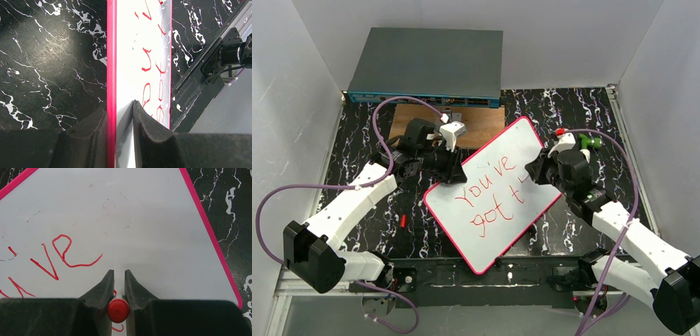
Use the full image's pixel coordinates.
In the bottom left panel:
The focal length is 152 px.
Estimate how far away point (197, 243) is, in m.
0.167
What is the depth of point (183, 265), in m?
0.177
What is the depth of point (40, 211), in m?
0.149
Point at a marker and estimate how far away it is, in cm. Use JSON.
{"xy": [118, 311], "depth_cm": 8.3}
